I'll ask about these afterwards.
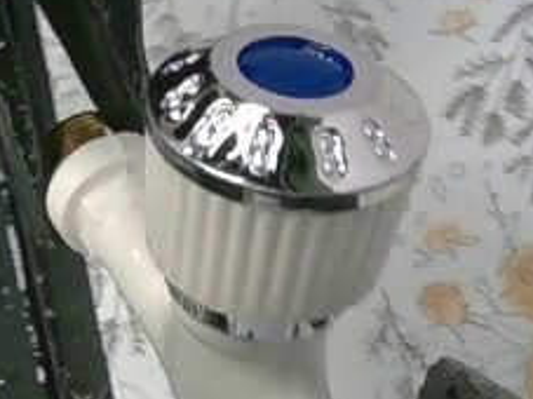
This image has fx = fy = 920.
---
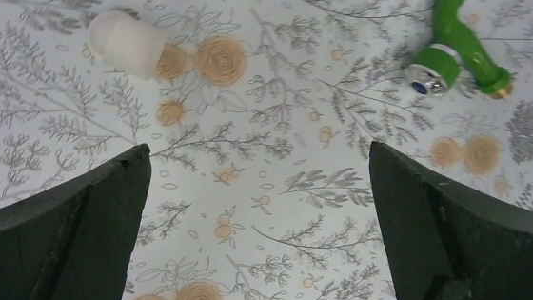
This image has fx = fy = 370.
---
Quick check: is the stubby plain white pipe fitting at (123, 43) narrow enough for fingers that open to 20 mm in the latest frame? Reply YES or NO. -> NO
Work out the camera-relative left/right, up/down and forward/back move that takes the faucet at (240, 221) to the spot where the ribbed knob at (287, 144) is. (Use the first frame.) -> right: 5 mm, up: 9 mm and back: 3 mm
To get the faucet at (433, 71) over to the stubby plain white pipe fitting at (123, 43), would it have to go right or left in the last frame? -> left
